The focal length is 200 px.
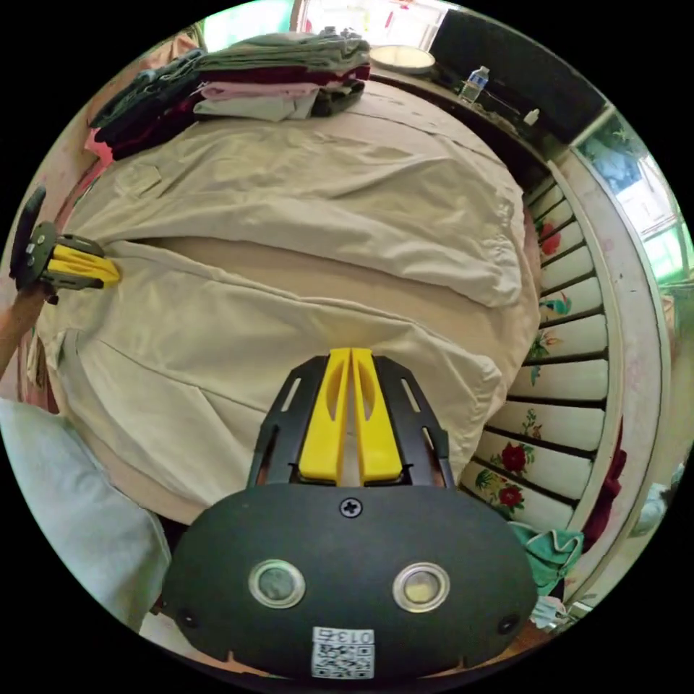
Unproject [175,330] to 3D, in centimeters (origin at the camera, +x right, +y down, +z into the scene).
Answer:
(-18.0, -2.3, 16.5)

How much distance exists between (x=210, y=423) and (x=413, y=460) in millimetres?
191

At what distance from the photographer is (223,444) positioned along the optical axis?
165 mm

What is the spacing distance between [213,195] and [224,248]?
109 millimetres

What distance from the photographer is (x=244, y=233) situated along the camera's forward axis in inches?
7.36

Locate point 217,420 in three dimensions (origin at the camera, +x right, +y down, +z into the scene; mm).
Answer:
(-128, 65, 167)

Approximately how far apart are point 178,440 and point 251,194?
30.4 centimetres

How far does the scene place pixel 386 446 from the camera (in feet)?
0.216

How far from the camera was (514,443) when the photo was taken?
1.652 feet

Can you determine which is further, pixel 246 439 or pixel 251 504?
pixel 246 439

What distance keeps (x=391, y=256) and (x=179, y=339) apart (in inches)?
9.42

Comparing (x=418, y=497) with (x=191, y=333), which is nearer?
(x=418, y=497)

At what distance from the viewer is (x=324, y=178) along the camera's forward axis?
0.211m

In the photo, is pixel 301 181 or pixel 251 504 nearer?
pixel 251 504

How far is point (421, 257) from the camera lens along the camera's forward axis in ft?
0.683

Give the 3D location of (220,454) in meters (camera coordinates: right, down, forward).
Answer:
(-0.127, 0.100, 0.163)

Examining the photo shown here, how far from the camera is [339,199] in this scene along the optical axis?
209 millimetres

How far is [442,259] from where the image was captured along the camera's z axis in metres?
0.211

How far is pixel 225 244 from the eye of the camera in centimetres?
19.0

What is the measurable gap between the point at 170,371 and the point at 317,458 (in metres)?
0.204

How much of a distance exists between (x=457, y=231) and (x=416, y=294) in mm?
127
